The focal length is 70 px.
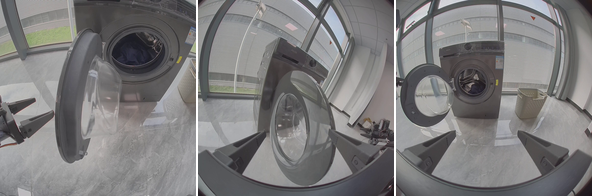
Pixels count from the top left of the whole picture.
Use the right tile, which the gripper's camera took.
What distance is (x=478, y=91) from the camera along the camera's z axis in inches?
28.72

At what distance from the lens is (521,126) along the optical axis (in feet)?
2.451

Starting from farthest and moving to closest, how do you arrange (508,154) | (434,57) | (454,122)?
(434,57) > (454,122) > (508,154)

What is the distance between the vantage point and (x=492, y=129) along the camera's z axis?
2.299 feet

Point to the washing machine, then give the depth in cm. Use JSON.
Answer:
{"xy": [474, 63], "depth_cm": 50.2}

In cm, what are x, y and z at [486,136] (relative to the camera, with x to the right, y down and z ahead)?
(-6.7, 38.9, 61.4)

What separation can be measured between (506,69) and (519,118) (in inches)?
36.51

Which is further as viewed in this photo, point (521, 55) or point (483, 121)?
point (521, 55)

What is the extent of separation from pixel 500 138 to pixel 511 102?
73.8 centimetres

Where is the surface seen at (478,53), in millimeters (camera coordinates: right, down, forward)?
(-116, -355, 457)

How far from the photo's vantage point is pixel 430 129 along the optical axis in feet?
1.725

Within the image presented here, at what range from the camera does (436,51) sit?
88.1cm

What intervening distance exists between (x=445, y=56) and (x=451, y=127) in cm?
75.9

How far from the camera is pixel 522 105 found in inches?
30.21

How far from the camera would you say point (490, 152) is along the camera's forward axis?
1.558 feet

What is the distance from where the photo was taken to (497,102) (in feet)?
2.304

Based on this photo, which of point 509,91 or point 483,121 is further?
point 509,91

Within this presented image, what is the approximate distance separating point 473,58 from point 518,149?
0.888 meters
